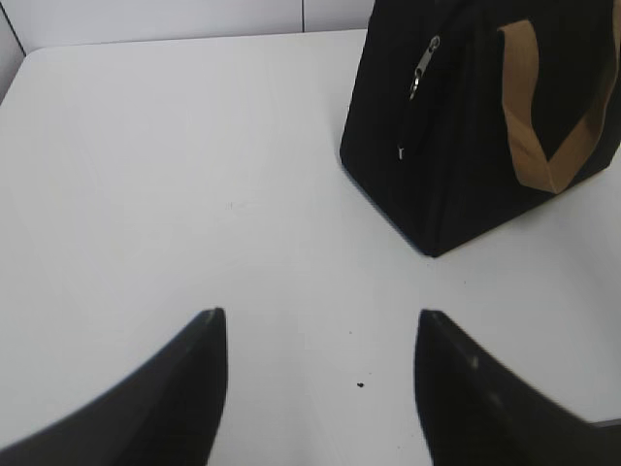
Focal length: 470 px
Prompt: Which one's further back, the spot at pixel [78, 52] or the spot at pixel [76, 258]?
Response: the spot at pixel [78, 52]

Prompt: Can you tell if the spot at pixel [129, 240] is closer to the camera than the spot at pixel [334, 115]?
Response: yes

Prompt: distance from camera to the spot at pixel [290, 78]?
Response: 556mm

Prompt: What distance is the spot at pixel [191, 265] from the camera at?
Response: 371mm

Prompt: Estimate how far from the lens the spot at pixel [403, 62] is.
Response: 333mm

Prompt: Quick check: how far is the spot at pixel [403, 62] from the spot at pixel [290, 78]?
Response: 247mm

